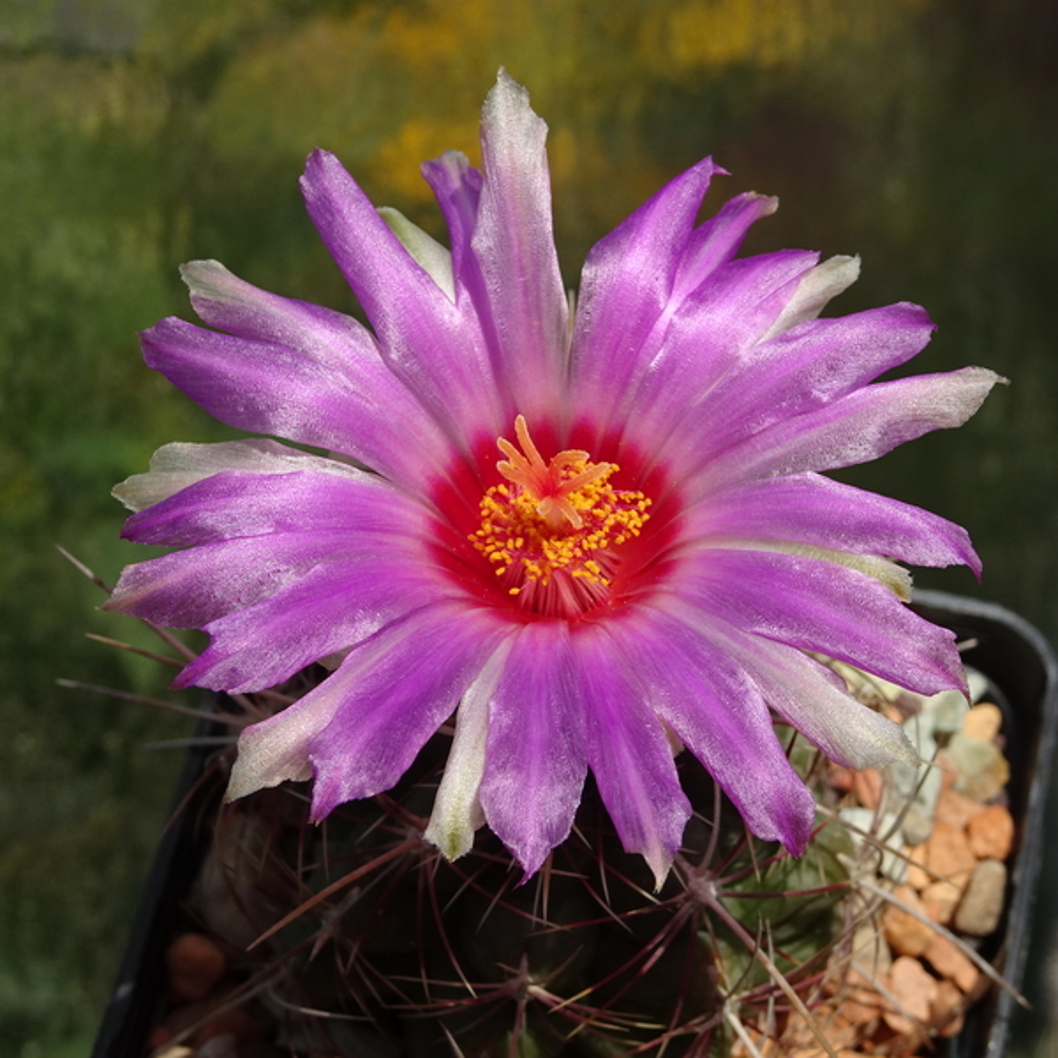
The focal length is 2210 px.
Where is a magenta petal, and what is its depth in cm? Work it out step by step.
Position in the image: (281, 508)
Endpoints: (126, 522), (418, 505)
Span in the image = sqrt((418 - 126)^2 + (522 - 505)^2) = 292 px
Physical span: about 2.2 cm
Depth = focal length * physical span / span in the image = 2210 * 2.2 / 292 = 16.7 cm
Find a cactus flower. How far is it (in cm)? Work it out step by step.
Position in the image: (545, 510)
Endpoints: (129, 482), (976, 559)
Span in the image = sqrt((976 - 129)^2 + (559 - 482)^2) = 850 px
Physical span: about 6.6 cm
Depth = focal length * physical span / span in the image = 2210 * 6.6 / 850 = 17.2 cm
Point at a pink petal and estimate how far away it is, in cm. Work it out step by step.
Position in the image: (519, 254)
Endpoints: (501, 71), (536, 417)
Span in the image = sqrt((536 - 501)^2 + (417 - 71)^2) = 348 px
Physical span: about 2.8 cm
Depth = focal length * physical span / span in the image = 2210 * 2.8 / 348 = 17.8 cm
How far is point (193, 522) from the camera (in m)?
0.163
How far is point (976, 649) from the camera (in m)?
0.253
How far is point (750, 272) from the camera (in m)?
0.177
